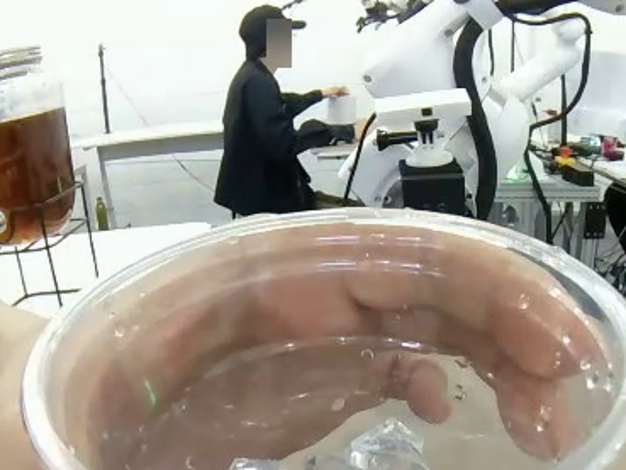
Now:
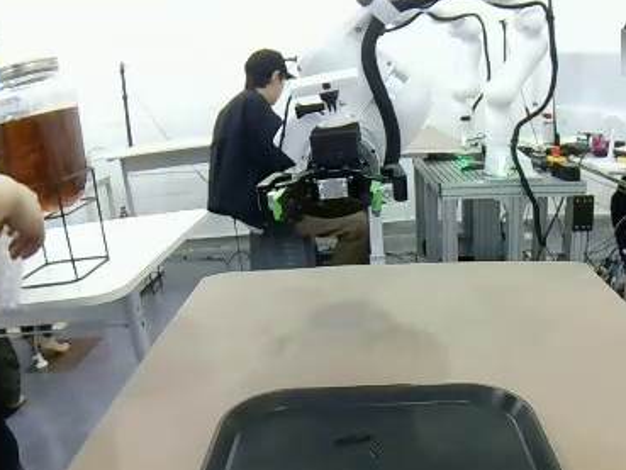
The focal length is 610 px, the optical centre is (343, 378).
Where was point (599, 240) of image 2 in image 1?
[606, 246]
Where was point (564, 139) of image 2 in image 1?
[570, 139]
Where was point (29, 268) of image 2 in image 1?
[7, 301]
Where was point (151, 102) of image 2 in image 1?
[131, 87]
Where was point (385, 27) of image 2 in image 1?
[479, 31]
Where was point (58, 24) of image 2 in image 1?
[35, 3]
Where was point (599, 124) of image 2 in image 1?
[615, 127]
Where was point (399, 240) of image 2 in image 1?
hidden
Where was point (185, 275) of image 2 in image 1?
hidden
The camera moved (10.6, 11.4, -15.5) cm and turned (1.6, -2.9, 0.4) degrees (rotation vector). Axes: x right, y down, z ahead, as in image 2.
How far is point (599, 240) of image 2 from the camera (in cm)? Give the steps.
In image 1: (606, 246)
Lens distortion: too large to triangulate
Depth: about 276.2 cm
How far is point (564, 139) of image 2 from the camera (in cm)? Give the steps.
In image 1: (570, 139)
Lens distortion: too large to triangulate
Depth: about 262.2 cm
